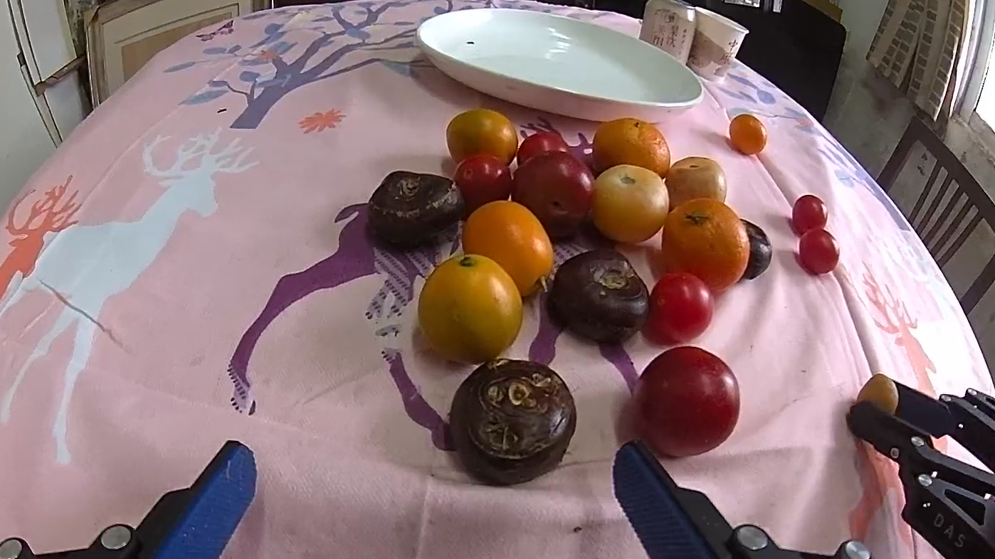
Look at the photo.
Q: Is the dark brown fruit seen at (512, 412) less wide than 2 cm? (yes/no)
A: no
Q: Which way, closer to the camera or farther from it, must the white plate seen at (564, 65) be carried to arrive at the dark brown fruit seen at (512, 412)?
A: closer
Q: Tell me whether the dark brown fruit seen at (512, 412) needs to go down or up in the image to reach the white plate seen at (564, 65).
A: up
